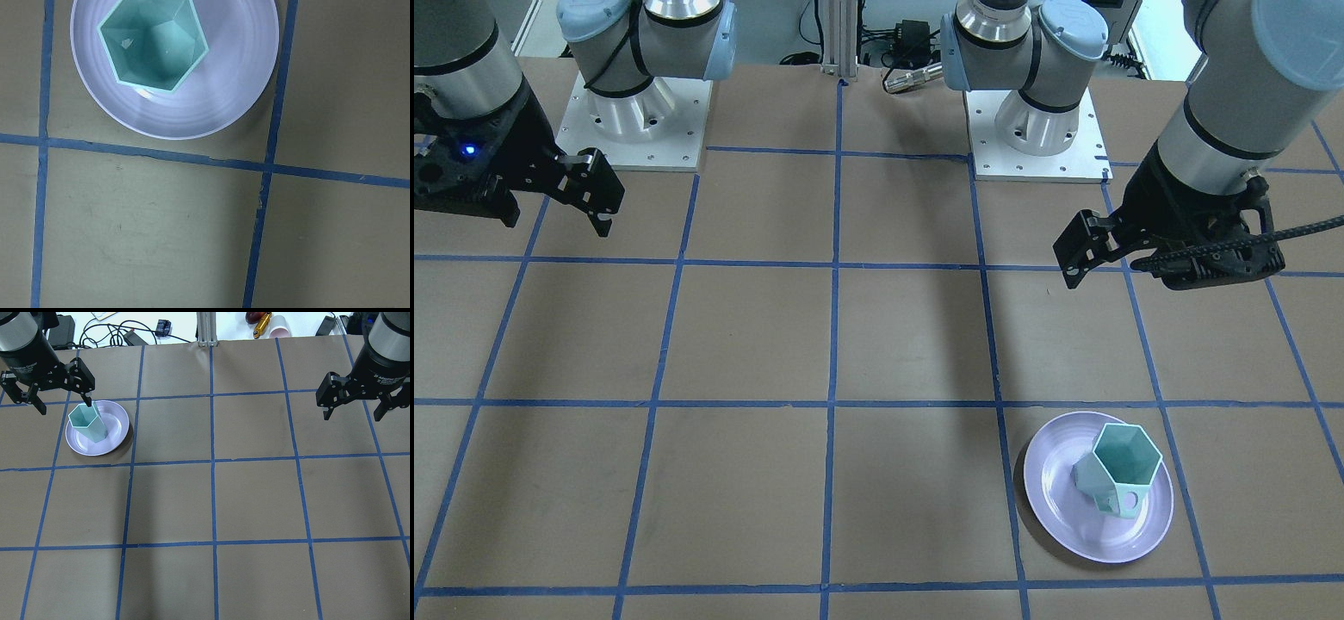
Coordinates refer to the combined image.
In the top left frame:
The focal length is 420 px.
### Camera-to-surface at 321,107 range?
It's roughly 0.437 metres from the lens.

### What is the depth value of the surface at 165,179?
The depth is 0.452 metres.

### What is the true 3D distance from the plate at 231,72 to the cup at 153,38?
It's about 0.085 metres.

